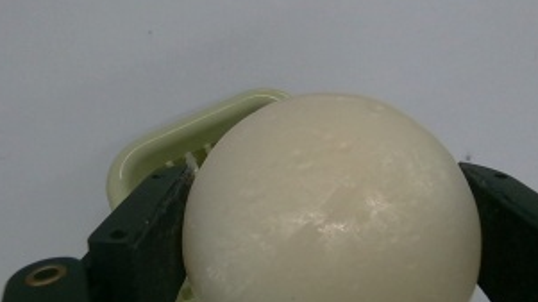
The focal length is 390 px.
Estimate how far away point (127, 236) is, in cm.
6.7
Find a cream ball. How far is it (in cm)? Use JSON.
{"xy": [333, 242], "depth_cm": 7.1}
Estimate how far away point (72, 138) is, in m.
0.19
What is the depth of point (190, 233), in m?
0.08
